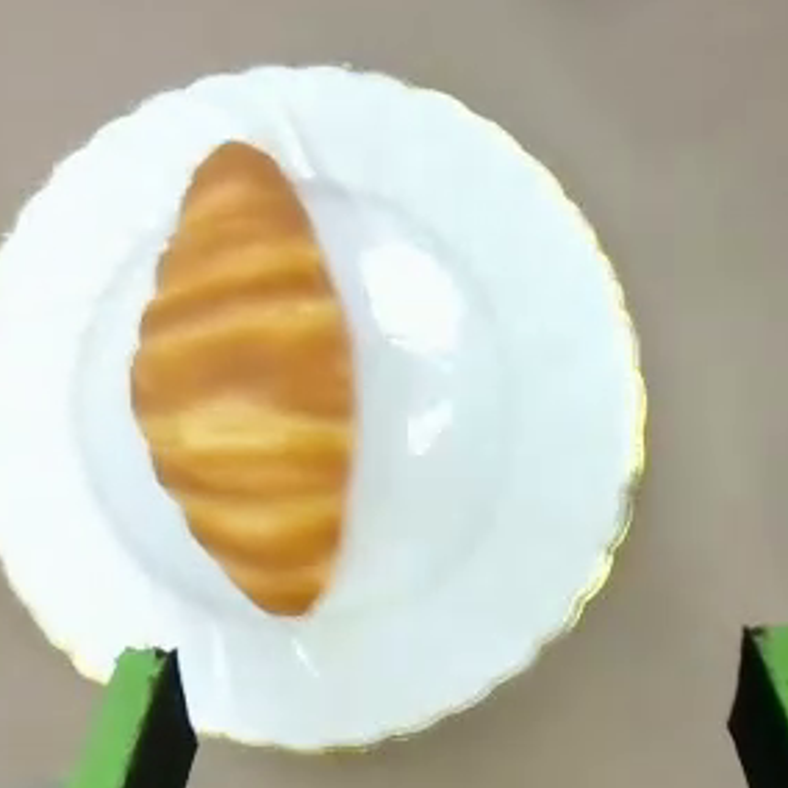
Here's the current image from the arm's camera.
Q: Test: the bread width greater than 3cm? Write 1 for yes and 0 for no.
A: 1
Q: what length is the bread
Report lengths in cm.
A: 13.7cm
